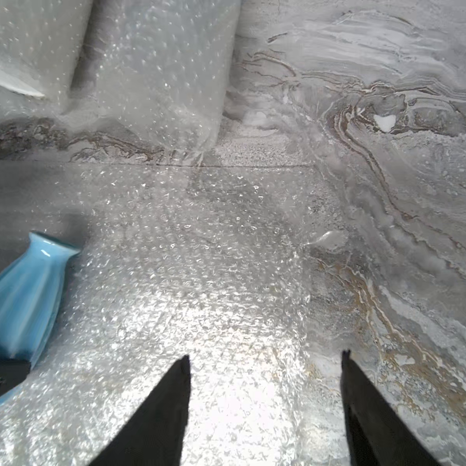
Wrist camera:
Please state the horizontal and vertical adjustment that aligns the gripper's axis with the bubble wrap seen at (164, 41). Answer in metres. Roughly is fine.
Shift 0.08 m left and 0.12 m up.

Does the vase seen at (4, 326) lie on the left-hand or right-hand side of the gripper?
Left for the vase seen at (4, 326).

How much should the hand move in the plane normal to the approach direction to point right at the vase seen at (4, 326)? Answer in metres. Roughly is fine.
It's 0.20 m left and 0.06 m down.

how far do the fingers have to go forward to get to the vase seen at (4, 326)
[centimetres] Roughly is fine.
8 cm ahead.

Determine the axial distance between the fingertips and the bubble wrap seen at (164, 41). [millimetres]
Roughly 174 mm ahead of the tips.

